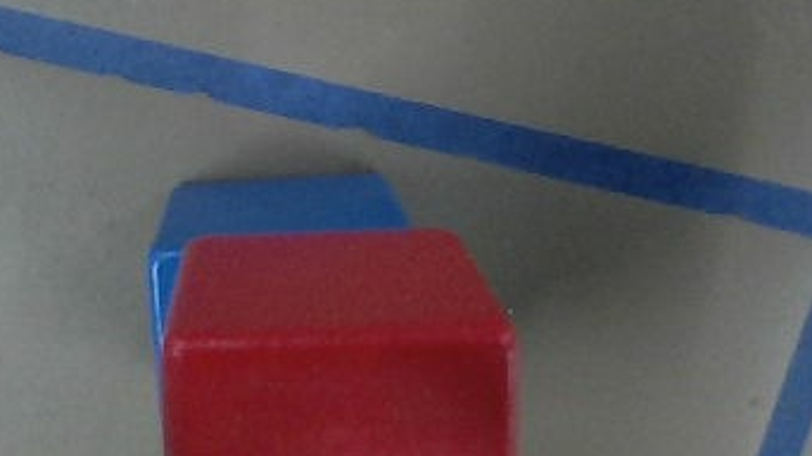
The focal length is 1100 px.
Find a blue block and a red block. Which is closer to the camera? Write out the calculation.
Blue block: pixel (314, 200), depth ≈ 22.6 cm
Red block: pixel (335, 362), depth ≈ 14.7 cm
Depths: 14.7 < 22.6
Closer to the camera: red block
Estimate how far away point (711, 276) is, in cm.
25.0
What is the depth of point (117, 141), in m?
0.244
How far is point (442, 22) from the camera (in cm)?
23.8
